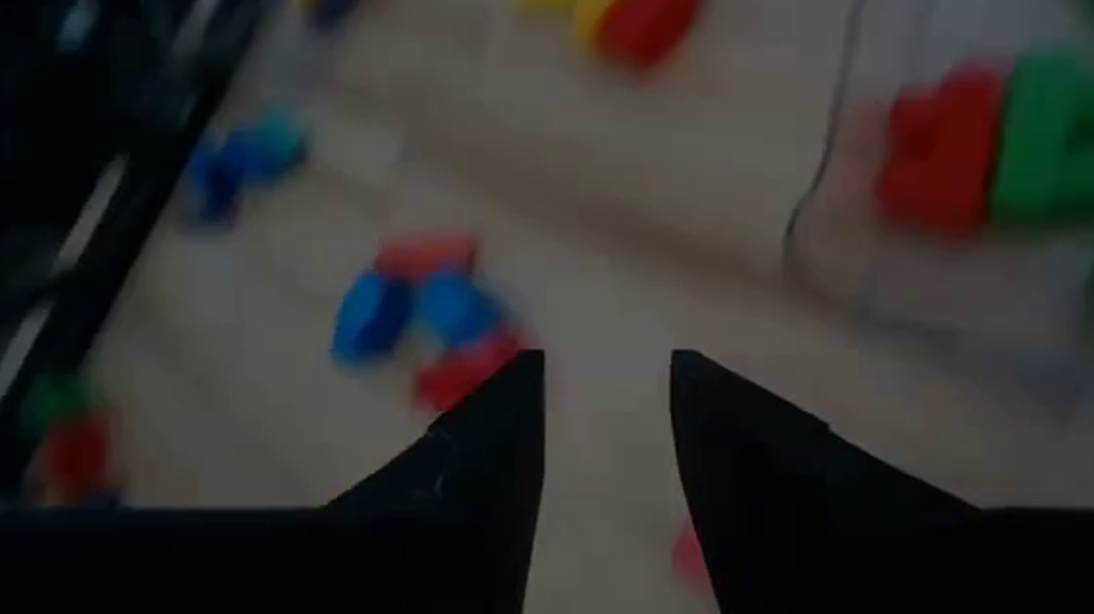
(1) how long the red block @ (933, 184) in real life
No need to be exact.
Solution: 6 cm
(2) What's the grasp width for the red block @ (933, 184)? No need to be exact.
Solution: 4 cm
